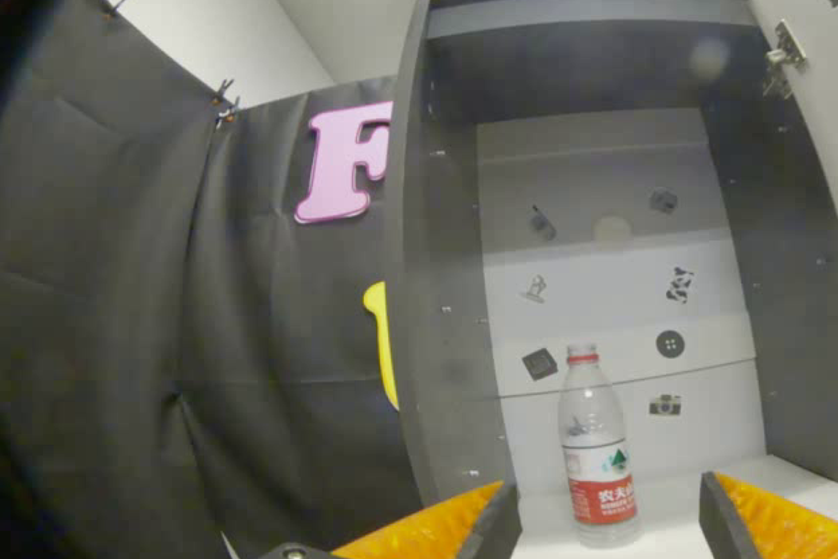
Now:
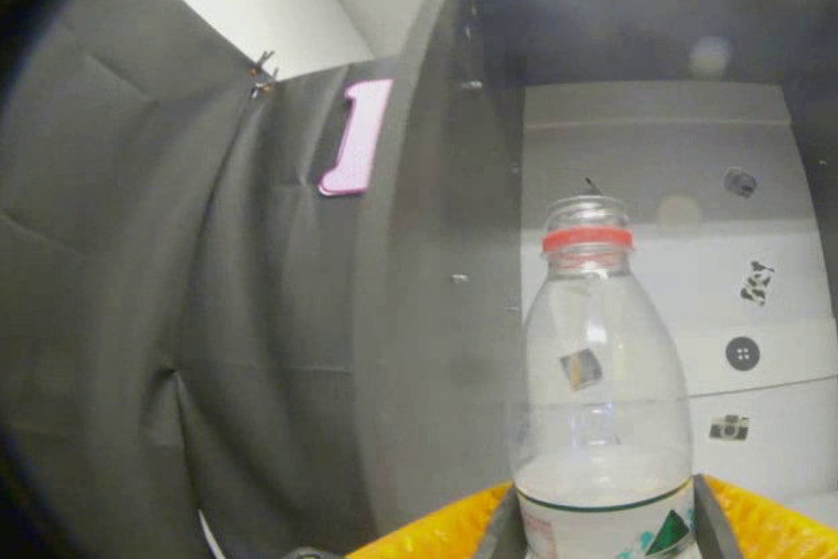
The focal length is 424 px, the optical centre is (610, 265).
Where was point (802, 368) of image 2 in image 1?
[721, 354]
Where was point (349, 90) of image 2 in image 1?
[313, 120]
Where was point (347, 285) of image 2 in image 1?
[332, 304]
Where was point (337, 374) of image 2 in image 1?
[332, 383]
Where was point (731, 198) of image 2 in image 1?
[656, 214]
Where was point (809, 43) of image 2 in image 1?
[721, 76]
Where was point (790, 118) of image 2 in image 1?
[708, 140]
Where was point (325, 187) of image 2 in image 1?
[300, 215]
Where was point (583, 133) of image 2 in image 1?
[528, 165]
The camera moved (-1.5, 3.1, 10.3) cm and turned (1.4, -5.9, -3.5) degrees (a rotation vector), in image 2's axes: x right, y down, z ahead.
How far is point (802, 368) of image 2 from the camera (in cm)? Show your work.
In image 1: (721, 354)
Lens distortion: too large to triangulate
Depth by eye ≈ 41.9 cm
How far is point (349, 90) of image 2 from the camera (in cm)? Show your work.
In image 1: (313, 120)
Lens distortion: too large to triangulate
Depth by eye ≈ 74.3 cm
